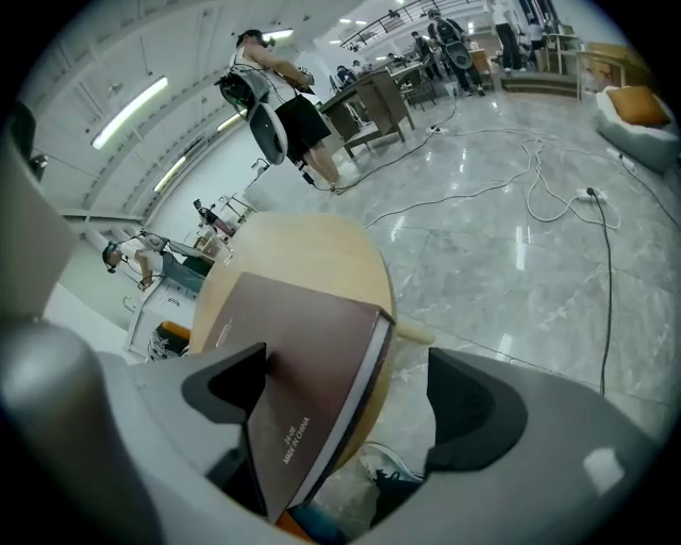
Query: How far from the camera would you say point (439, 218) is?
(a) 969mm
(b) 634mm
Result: (b) 634mm
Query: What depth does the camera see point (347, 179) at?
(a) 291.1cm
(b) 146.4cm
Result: (b) 146.4cm
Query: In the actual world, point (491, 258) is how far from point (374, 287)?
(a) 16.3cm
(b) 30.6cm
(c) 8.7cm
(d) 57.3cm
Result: (d) 57.3cm
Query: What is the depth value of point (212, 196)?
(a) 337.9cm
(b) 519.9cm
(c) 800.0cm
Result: (a) 337.9cm
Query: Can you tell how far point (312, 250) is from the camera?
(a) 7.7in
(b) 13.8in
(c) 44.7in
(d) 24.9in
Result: (a) 7.7in
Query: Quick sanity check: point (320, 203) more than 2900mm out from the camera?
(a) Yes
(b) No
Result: (b) No
